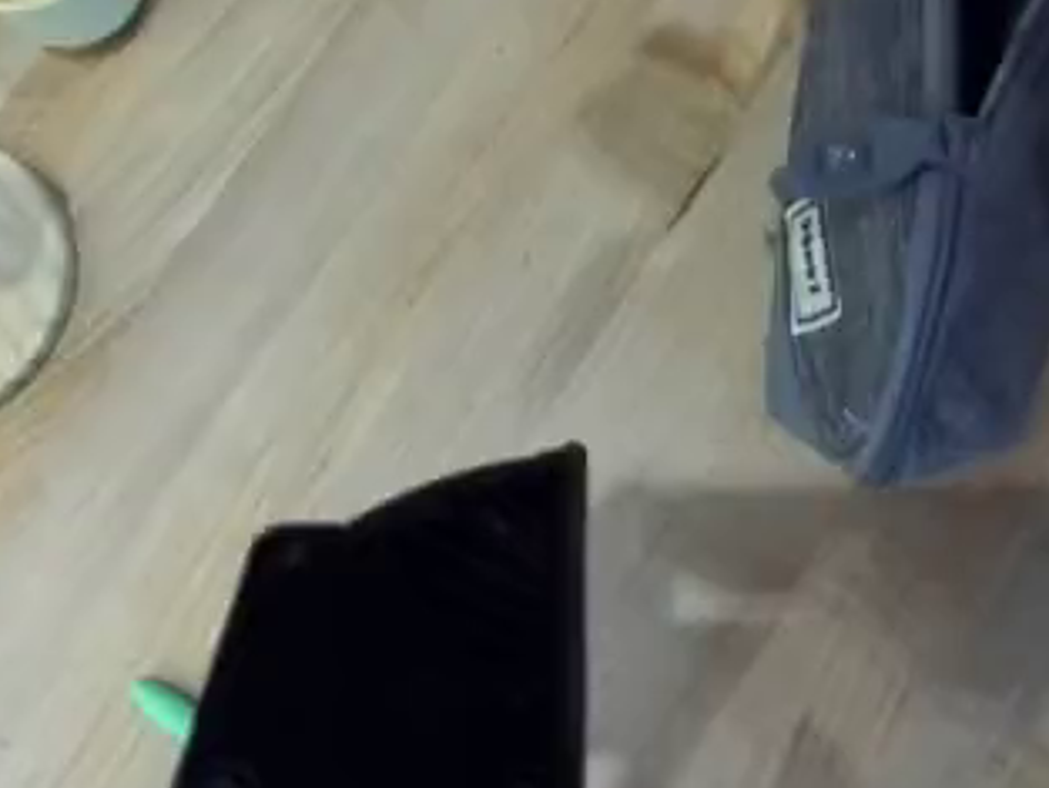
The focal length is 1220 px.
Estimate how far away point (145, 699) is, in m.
0.372
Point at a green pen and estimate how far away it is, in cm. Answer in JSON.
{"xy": [155, 709], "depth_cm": 37.1}
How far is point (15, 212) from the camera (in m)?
0.413
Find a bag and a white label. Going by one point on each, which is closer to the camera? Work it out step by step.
Bag: at (997, 149), depth ≈ 28.9 cm
White label: at (812, 300), depth ≈ 33.3 cm
Compare the depths: 28.9 < 33.3
Answer: bag
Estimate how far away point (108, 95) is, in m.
0.428
